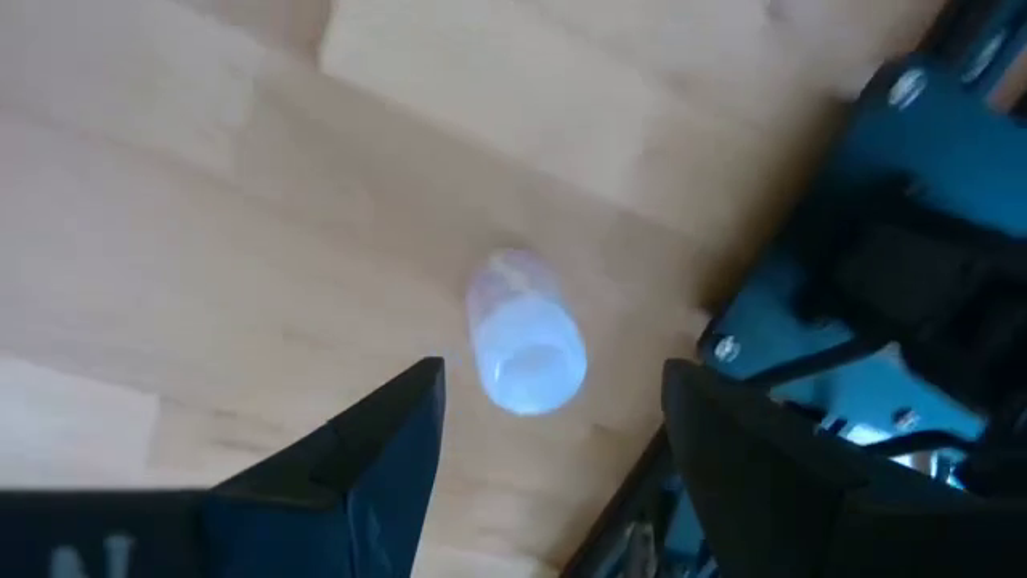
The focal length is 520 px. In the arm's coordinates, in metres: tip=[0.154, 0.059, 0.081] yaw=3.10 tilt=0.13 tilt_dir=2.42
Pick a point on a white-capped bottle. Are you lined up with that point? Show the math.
White-capped bottle: at (525, 336)
Where the gripper would land: (518, 223)
Error right in the picture ≈ -0.003 m
Error up in the picture ≈ -0.015 m
Picture right, in the arm's axes = (cos(yaw), sin(yaw)) = (cos(3.10), sin(3.10)) = (-0.999, 0.042)
Picture up, in the arm's axes = (-sin(yaw), cos(yaw)) = (-0.042, -0.999)
Move = error right * picture right + error up * picture up = -0.003 * (-0.999, 0.042) + (-0.015) * (-0.042, -0.999) = (0.004, 0.015) m
Goal = tip + move = (0.154, 0.059) + (0.004, 0.015) = (0.158, 0.074) m
Distance to move = sqrt(0.004^2 + 0.015^2) = 0.016 m
Lined up (within 0.02 m)? 0.016 < 0.02, so yes
